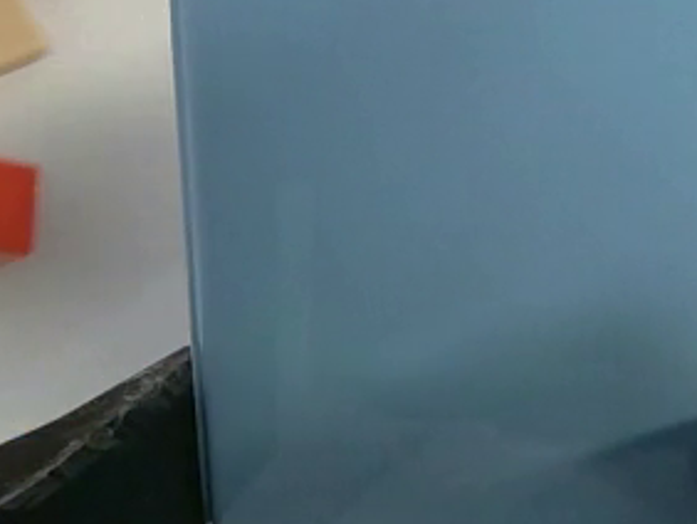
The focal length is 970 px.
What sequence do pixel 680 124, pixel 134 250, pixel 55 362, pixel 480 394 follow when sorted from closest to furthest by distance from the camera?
pixel 680 124
pixel 480 394
pixel 55 362
pixel 134 250

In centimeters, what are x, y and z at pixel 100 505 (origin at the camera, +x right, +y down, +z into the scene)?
(-2.6, 2.6, 10.9)

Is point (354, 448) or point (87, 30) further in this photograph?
point (87, 30)

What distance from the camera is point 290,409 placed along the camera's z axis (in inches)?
5.08

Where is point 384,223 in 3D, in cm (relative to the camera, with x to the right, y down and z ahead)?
(0.4, -0.4, 11.4)

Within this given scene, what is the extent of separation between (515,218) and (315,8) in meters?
0.032

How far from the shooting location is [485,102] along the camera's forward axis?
105 millimetres

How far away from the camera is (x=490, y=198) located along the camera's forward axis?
110 mm

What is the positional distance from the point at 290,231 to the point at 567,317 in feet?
0.114

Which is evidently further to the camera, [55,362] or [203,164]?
[55,362]

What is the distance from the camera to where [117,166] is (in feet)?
1.236

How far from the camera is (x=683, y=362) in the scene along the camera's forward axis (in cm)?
11.6

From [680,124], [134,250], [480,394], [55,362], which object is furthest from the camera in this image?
[134,250]

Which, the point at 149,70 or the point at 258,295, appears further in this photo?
the point at 149,70

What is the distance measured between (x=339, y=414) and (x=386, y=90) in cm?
4.5

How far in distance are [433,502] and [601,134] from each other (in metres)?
0.058

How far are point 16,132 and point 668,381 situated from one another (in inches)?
11.44

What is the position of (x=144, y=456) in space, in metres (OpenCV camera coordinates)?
(-0.024, 0.023, 0.121)

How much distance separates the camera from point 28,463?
0.342 ft

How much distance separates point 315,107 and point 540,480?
0.192ft

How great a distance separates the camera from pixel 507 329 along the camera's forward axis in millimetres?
118

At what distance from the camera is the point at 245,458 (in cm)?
13.4

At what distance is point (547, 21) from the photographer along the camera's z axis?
10.0 centimetres
